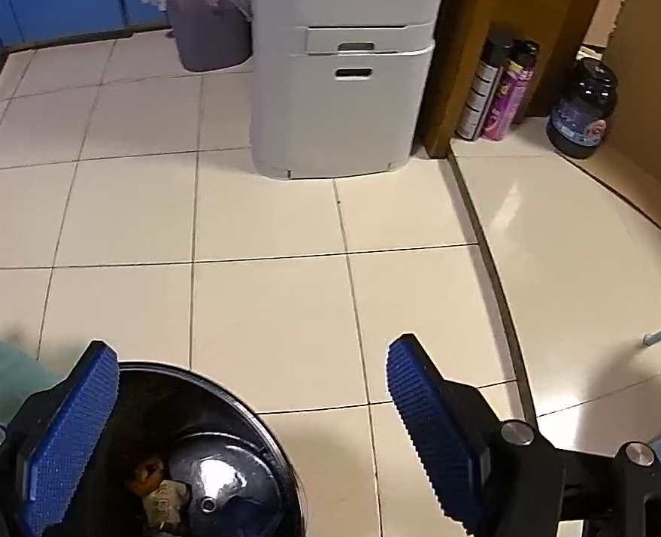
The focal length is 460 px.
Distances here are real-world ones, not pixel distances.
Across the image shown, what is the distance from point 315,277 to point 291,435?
30.1 cm

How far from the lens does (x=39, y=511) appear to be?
60mm

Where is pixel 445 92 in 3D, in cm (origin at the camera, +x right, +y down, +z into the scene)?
(25.4, -36.2, 90.9)

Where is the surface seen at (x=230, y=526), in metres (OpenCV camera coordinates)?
(-0.098, 0.289, 0.448)

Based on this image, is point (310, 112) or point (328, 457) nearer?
point (328, 457)

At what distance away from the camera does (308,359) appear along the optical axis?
2.626 ft

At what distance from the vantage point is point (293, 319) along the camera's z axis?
833 millimetres

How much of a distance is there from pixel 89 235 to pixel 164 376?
0.705m

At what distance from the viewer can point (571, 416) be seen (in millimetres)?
749

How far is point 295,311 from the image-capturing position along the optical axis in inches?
33.12

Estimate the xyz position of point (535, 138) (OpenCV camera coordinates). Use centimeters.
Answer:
(54.8, -32.2, 109.5)

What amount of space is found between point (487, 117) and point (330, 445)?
790 millimetres

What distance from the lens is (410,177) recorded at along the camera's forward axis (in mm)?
1034

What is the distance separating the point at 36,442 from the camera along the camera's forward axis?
0.067m

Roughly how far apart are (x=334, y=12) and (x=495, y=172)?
55.2 centimetres

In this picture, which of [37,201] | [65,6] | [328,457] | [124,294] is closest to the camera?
[328,457]

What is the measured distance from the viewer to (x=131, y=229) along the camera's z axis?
89.1 centimetres

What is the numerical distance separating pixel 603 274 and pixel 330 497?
72.6 cm

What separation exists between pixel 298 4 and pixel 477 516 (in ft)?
2.394

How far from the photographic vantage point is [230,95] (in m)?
1.124

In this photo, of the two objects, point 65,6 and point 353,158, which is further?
point 65,6

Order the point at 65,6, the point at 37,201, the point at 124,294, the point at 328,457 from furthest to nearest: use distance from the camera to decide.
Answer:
the point at 65,6 → the point at 37,201 → the point at 124,294 → the point at 328,457
